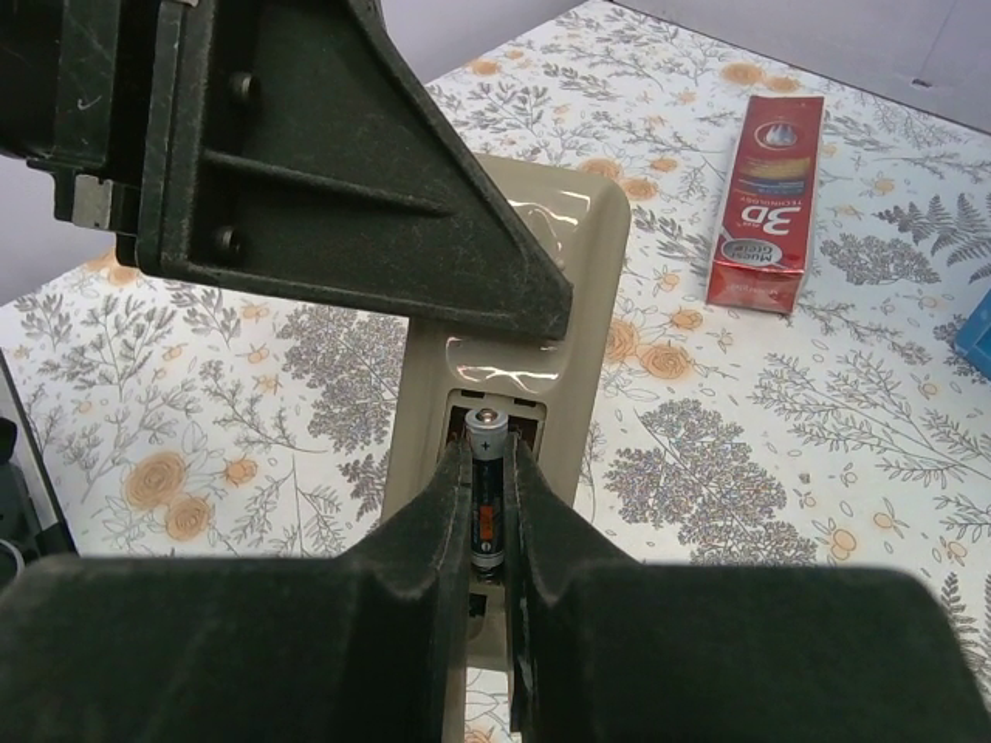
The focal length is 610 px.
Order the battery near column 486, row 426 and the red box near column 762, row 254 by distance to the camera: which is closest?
The battery.
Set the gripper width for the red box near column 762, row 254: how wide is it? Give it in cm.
Approx. 5.7 cm.
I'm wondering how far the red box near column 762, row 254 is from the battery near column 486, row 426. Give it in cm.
Approx. 31.5 cm.
